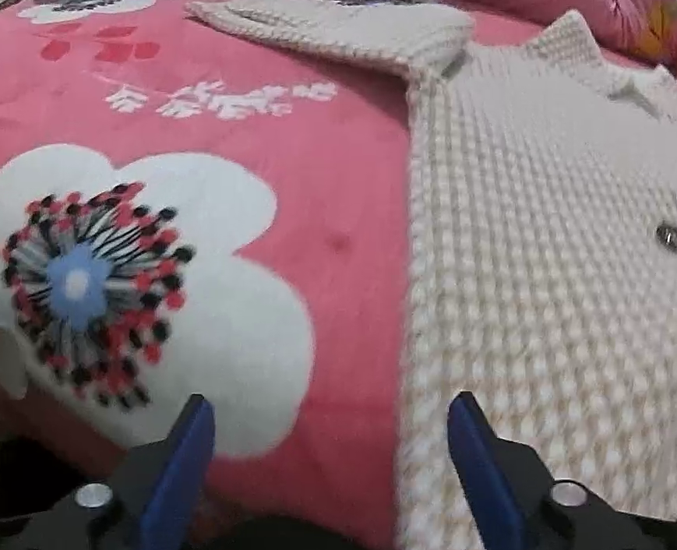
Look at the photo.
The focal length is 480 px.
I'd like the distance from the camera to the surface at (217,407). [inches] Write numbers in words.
eight inches

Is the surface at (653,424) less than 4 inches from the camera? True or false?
false

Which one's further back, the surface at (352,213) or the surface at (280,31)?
the surface at (280,31)

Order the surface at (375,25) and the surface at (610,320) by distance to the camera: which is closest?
the surface at (610,320)

